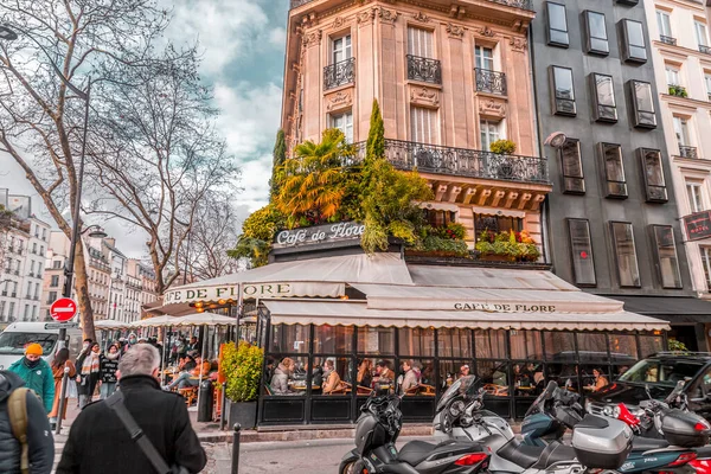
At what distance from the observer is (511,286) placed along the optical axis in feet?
42.8

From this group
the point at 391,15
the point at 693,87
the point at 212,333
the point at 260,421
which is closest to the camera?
the point at 260,421

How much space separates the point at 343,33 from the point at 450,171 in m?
6.50

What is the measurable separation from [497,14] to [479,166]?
627 centimetres

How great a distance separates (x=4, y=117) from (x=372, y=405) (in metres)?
16.2

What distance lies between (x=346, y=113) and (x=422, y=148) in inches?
119

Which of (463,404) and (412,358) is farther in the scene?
(412,358)

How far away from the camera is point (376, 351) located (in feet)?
34.4

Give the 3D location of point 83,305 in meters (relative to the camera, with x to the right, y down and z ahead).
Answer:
(-9.00, 2.25, 14.83)

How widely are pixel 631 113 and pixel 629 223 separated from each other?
4632 mm

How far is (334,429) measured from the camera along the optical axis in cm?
932

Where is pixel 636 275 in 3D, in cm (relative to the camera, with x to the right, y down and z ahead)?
(1008, 138, 1605)

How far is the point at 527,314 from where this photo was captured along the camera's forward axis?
10578mm

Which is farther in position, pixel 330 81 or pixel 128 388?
pixel 330 81

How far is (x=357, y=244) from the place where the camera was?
13.0 metres

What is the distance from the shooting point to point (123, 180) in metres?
18.6

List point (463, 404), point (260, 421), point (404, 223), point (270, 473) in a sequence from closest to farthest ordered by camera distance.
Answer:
point (463, 404) < point (270, 473) < point (260, 421) < point (404, 223)

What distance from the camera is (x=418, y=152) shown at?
14.1 meters

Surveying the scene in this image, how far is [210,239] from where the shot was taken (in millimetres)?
30094

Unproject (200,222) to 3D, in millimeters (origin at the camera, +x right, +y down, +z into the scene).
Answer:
(-9711, -930, 28141)

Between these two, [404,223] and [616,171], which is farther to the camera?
[616,171]

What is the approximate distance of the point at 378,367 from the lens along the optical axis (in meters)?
10.3

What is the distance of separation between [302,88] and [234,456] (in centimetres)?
1379
